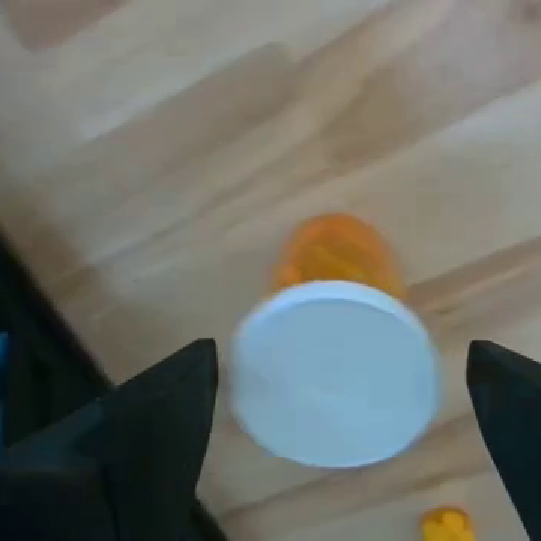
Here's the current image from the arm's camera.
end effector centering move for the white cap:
Left by 3 mm, then down by 2 mm.
